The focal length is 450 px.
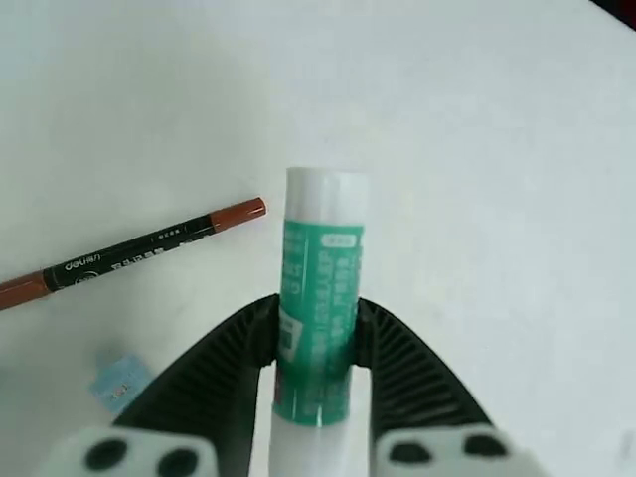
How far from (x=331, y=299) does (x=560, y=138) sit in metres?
0.189

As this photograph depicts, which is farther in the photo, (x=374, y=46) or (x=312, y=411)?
(x=374, y=46)

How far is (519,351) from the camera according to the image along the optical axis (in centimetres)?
23.3

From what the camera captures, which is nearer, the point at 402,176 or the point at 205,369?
the point at 205,369

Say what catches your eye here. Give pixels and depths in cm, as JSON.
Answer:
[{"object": "green-and-white glue stick", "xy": [320, 278], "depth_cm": 11.0}]

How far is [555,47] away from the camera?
0.240m

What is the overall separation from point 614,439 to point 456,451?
0.221 metres

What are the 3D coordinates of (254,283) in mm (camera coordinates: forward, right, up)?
(217, -36, -22)

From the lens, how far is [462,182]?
0.232 meters

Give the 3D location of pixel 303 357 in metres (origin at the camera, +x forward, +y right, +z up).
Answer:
(0.115, -0.006, -0.030)

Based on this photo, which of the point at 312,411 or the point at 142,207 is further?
the point at 142,207

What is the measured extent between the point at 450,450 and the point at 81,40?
0.753ft

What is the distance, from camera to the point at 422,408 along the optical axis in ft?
0.286

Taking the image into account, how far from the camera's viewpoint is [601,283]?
0.786ft

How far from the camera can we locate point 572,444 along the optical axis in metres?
0.235

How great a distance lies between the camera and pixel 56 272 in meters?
0.196

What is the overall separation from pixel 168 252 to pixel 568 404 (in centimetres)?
21.8

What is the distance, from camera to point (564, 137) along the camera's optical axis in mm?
240
